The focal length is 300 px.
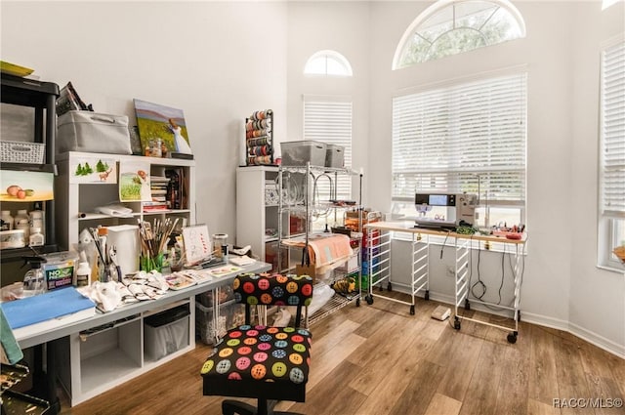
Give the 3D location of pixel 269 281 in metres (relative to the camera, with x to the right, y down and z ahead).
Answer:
(-0.22, 0.37, 1.51)

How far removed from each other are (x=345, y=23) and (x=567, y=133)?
2.55 meters

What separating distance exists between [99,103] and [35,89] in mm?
552

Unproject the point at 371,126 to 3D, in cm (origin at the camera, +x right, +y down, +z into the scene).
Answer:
(72, -99, 370)

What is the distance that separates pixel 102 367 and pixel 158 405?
564 millimetres

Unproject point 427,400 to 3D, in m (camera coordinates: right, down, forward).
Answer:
(0.67, 1.12, 1.76)

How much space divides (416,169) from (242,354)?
280 cm

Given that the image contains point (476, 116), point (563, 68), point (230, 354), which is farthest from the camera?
point (476, 116)

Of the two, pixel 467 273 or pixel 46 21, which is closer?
pixel 46 21

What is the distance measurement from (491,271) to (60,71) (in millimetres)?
3822

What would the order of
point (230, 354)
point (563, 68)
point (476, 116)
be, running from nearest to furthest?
1. point (230, 354)
2. point (563, 68)
3. point (476, 116)

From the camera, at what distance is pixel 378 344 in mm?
2381

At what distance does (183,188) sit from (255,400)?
60.7 inches

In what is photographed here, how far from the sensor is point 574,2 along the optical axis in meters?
2.48

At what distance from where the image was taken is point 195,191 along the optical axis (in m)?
2.64

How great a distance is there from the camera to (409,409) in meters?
1.69

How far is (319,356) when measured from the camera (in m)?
2.19

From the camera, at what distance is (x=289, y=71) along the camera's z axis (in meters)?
3.54

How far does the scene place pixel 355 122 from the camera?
12.0 feet

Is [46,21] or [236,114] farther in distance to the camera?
[236,114]

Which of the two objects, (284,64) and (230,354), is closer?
(230,354)

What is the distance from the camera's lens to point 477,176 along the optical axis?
305 cm

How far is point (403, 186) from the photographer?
11.6 ft
